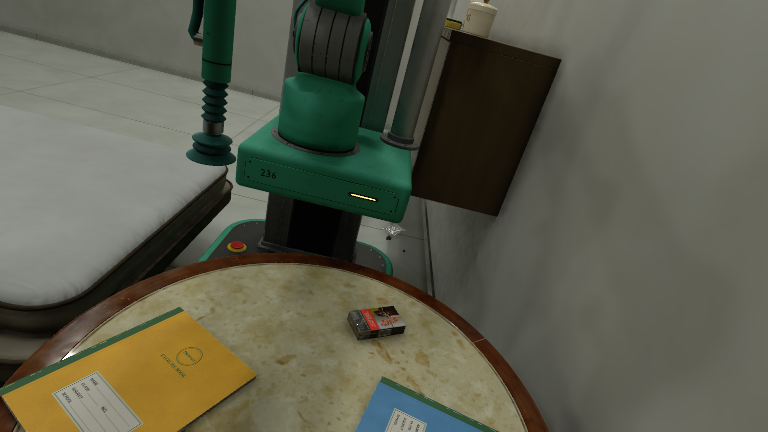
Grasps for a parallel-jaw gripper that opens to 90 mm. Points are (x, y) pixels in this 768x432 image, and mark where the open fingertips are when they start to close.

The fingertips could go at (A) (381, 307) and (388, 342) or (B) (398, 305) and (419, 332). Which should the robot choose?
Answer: A

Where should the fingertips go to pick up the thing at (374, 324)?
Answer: [[365, 306], [395, 344]]

